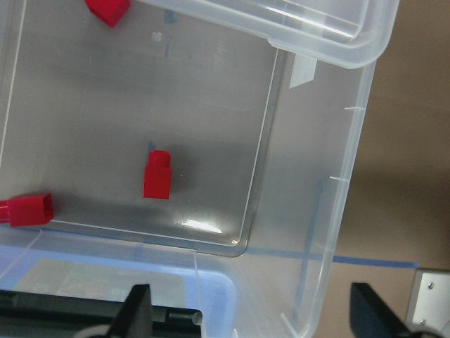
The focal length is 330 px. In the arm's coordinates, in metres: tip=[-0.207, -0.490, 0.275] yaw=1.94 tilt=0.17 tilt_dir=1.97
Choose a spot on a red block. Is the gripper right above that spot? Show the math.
Red block: pixel (158, 172)
Spot straight below the gripper: (201, 193)
Gap right in the image ≈ -0.053 m
Gap up in the image ≈ 0.033 m
Image right, in the arm's axes = (cos(yaw), sin(yaw)) = (cos(1.94), sin(1.94)) = (-0.361, 0.933)
Image up, in the arm's axes = (-sin(yaw), cos(yaw)) = (-0.933, -0.361)
Move = gap right × image right + gap up × image up = -0.053 × (-0.361, 0.933) + 0.033 × (-0.933, -0.361) = (-0.012, -0.061) m
Target = tip + move = (-0.207, -0.490) + (-0.012, -0.061) = (-0.219, -0.551) m
Length of the move = √((-0.012)² + (-0.061)²) = 0.062 m
Lined up (within 0.02 m)? 0.062 ≥ 0.02, so no
